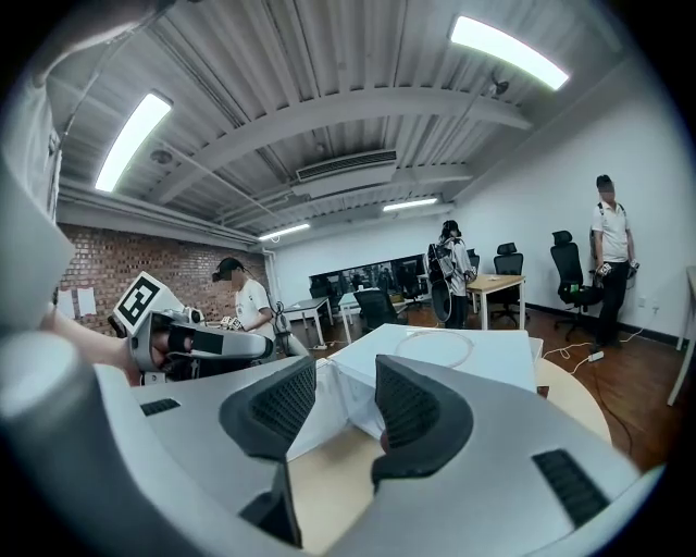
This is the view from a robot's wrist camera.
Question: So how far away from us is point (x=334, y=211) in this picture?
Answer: Maybe 3993 millimeters.

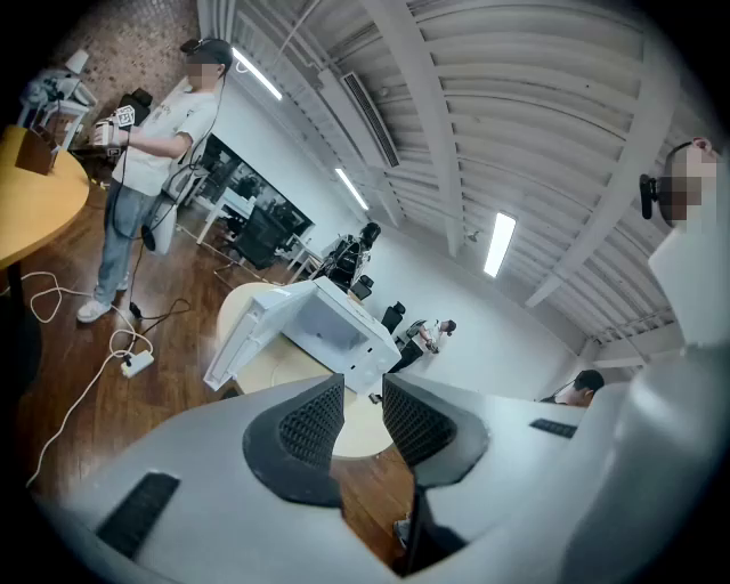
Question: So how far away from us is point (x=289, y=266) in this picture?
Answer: Maybe 4054 millimeters.

